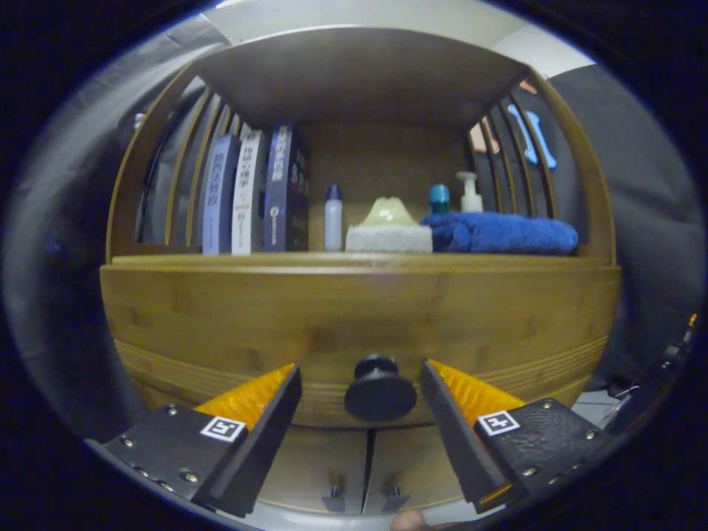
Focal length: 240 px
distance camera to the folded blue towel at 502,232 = 20.5 centimeters.
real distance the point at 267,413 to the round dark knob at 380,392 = 5.6 centimeters.
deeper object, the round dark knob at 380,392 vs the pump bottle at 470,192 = The pump bottle.
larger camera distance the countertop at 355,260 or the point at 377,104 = The point at 377,104.
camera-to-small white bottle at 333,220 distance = 40.8 centimeters.
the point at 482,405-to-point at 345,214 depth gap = 42.5 centimeters.
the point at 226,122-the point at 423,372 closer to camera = The point at 423,372.
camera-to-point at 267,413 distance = 8.1 centimeters.
